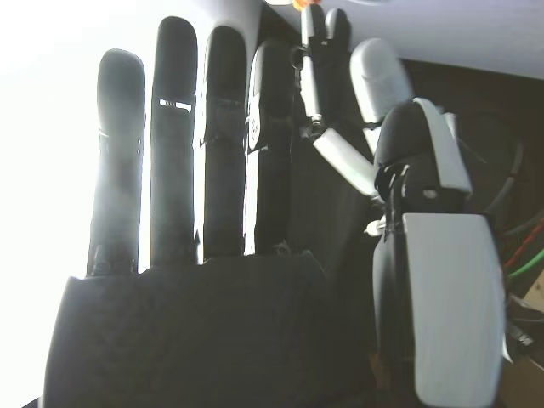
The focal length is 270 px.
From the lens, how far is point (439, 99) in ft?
2.166

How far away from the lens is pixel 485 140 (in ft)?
2.216

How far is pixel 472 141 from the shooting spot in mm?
677
